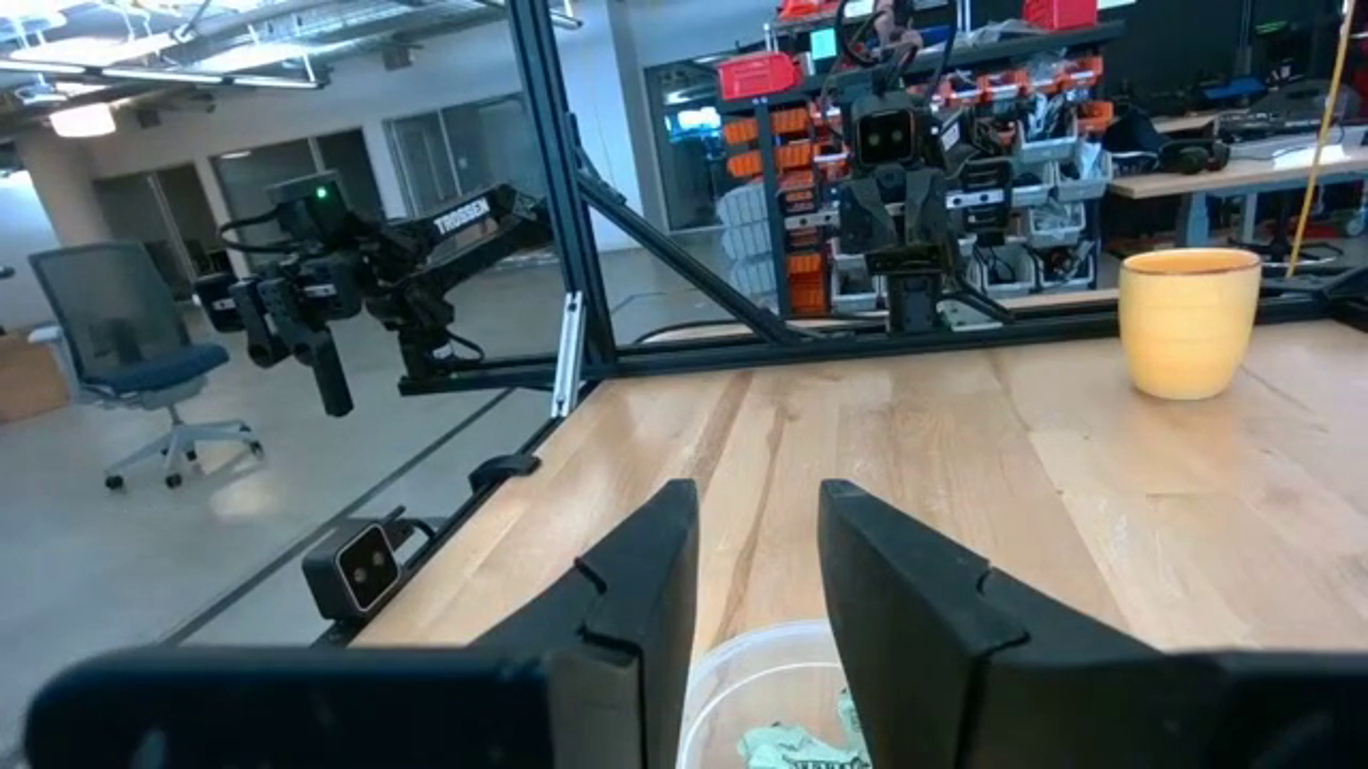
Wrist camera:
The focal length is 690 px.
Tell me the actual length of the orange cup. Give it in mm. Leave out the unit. 119
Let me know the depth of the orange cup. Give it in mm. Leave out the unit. 489
